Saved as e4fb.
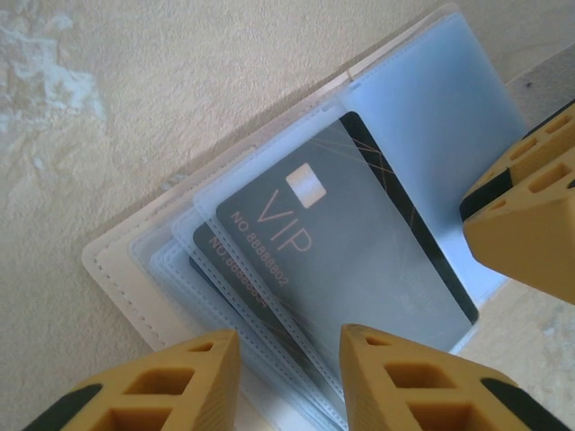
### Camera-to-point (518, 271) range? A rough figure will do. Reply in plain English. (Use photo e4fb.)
Somewhere near 10 cm.

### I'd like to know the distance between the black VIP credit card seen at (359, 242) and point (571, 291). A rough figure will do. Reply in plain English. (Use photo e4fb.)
Somewhere around 5 cm.

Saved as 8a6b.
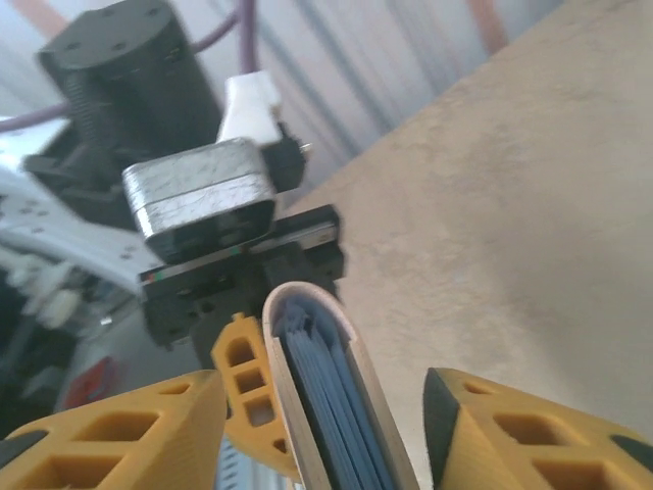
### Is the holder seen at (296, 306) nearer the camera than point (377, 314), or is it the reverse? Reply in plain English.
The holder seen at (296, 306), by the look of it.

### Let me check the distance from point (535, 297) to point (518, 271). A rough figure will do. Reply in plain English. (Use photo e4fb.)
I'd say 7 cm.

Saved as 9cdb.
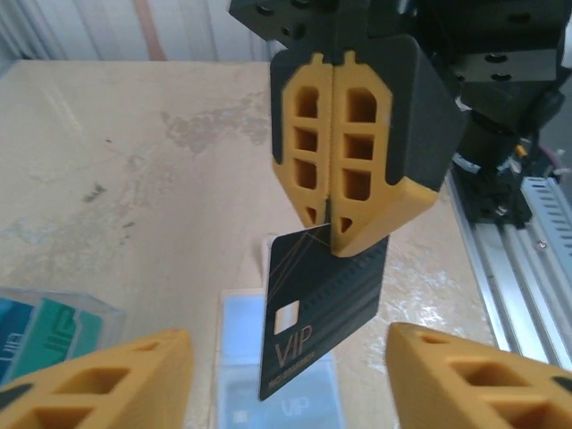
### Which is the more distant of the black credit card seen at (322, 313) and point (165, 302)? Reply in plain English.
Farther: point (165, 302)

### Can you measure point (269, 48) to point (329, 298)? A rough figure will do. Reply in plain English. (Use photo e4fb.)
8 cm or so.

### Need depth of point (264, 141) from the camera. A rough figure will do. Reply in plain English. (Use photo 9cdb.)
48 cm or so.

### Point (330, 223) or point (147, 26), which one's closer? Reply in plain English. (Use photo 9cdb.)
Point (330, 223) is in front.

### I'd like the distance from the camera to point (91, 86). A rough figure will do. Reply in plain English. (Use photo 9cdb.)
About 58 cm.

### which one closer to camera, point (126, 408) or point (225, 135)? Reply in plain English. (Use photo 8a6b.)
Point (126, 408).

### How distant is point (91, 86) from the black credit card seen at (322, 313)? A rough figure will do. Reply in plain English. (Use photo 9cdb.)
Roughly 62 cm.

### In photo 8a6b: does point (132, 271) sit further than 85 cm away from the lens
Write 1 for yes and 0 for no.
0

